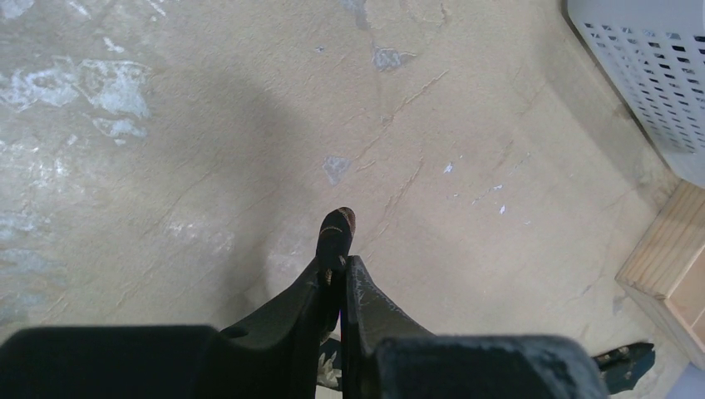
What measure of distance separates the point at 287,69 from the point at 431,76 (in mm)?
90

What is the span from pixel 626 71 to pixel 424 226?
0.603 feet

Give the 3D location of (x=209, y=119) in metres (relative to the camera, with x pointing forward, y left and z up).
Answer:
(0.175, 0.073, 0.041)

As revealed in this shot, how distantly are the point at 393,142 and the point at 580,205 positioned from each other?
0.720 feet

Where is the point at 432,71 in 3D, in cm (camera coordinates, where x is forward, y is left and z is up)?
(22.0, -4.6, 8.1)

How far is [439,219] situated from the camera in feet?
0.856

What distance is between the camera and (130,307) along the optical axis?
0.186 metres

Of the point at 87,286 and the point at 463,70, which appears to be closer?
the point at 87,286

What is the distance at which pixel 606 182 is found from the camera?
338mm

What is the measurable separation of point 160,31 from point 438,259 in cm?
22.3

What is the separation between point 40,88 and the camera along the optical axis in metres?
0.145

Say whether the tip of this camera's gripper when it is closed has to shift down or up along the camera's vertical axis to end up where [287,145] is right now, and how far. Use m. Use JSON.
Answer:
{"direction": "up", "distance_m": 0.057}

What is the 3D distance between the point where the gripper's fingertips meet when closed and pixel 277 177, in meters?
0.074

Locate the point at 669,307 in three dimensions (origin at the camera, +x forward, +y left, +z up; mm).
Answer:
(373, -329, -111)

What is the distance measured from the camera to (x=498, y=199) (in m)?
0.281

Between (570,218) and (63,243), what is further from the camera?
(570,218)

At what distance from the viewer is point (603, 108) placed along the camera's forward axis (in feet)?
0.991

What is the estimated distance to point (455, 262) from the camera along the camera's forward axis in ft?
0.924

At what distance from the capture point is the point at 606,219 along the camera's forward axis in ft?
1.177

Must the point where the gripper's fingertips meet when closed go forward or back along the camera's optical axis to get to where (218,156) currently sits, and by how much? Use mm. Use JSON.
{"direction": "forward", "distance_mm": 34}

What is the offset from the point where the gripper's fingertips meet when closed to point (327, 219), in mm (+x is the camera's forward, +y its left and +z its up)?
(0, 5, 18)

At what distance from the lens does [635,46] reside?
220 mm

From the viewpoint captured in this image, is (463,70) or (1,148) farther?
(463,70)

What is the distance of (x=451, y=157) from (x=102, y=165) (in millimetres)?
201

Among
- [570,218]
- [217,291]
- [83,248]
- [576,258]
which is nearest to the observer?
[83,248]

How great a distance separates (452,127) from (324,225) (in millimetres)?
135

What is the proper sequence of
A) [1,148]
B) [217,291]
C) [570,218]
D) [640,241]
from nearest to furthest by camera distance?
[1,148], [217,291], [570,218], [640,241]
